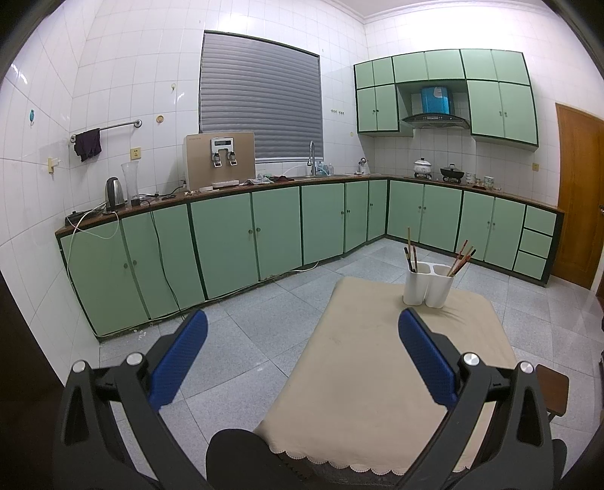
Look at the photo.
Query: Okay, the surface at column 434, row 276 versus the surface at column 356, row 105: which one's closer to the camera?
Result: the surface at column 434, row 276
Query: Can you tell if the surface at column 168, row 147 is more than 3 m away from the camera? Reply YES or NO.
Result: NO
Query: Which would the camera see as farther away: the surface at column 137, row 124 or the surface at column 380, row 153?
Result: the surface at column 380, row 153
